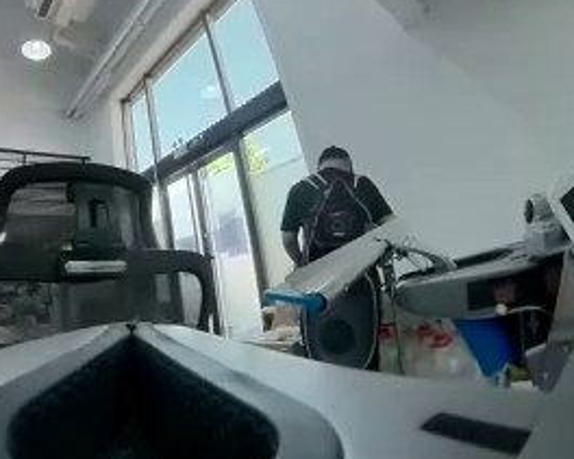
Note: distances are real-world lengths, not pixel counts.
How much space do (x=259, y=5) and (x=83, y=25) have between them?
10.203 ft

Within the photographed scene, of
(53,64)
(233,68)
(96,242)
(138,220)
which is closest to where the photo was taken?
(96,242)

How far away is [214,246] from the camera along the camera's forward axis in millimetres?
4118

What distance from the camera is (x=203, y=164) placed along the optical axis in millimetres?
4158

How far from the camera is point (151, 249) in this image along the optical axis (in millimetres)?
502

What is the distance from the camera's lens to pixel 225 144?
152.39 inches

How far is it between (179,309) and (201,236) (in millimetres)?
3758

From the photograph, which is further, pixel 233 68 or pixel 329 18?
pixel 233 68

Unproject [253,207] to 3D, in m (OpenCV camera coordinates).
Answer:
(-0.358, -0.234, 3.710)

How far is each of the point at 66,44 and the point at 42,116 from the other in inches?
57.32

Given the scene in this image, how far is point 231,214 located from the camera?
394.5 centimetres

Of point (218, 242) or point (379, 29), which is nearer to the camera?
point (379, 29)

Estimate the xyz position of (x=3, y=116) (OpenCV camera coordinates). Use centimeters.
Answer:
(-460.0, -184.0, 382.1)

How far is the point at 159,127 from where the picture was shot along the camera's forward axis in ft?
15.154

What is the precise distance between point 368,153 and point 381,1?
1.063 meters

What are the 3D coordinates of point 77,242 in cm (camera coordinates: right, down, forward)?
(-27.1, 2.7, 37.9)

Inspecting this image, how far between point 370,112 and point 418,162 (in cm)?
51.1

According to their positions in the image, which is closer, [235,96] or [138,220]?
[138,220]

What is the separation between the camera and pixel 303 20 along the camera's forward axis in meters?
2.771

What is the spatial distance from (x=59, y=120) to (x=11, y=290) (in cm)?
609.8

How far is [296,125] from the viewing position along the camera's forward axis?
9.648 ft

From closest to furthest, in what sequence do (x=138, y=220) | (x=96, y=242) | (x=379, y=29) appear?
(x=96, y=242), (x=138, y=220), (x=379, y=29)

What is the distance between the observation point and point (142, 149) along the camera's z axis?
4.932m
